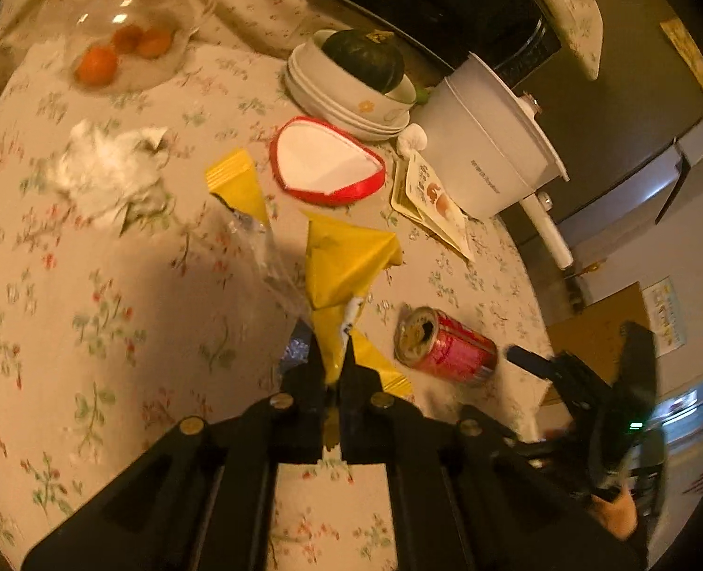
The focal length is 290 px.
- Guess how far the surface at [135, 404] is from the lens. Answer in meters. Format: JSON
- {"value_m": 0.110}
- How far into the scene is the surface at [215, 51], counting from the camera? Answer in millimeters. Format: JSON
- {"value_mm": 241}
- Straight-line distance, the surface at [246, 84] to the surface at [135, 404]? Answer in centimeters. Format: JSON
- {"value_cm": 31.9}
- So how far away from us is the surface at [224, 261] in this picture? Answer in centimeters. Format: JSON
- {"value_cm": 17.3}
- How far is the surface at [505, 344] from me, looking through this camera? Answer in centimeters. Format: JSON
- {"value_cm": 35.1}
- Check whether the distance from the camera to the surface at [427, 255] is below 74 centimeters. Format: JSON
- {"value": true}
